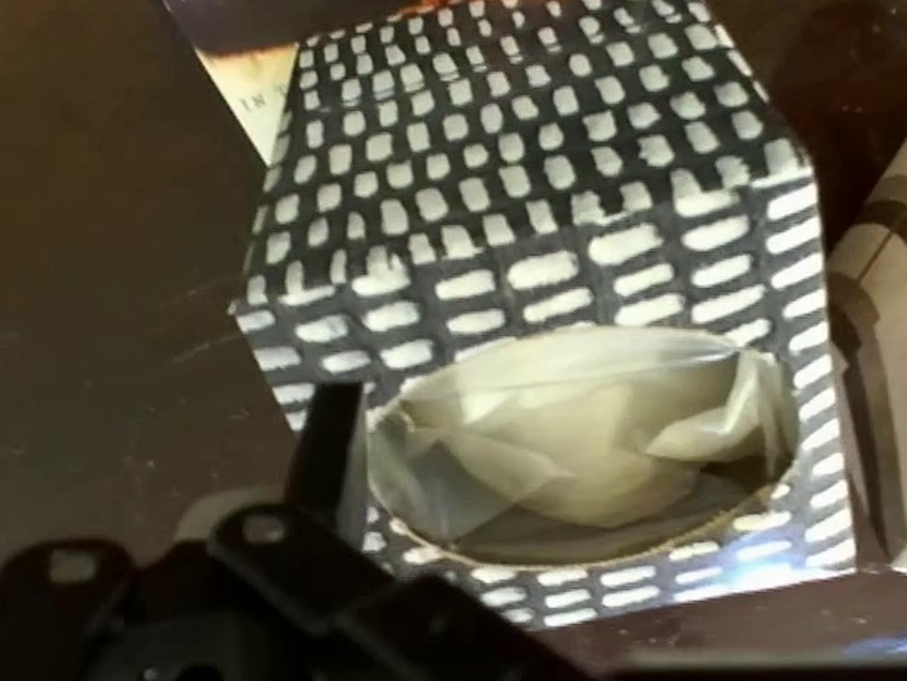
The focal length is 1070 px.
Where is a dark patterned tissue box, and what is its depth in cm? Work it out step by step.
Position in the image: (539, 176)
Opposite edges: (256, 357), (821, 244)
Size in the image = √((821 - 256)² + (357 - 244)²) = 576 px
Physical size ≈ 11.0 cm
Depth = focal length · physical size / size in the image = 1070 · 11.0 / 576 = 20.4 cm
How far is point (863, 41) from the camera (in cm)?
37.1
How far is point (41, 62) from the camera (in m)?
0.370
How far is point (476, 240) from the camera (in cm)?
19.7
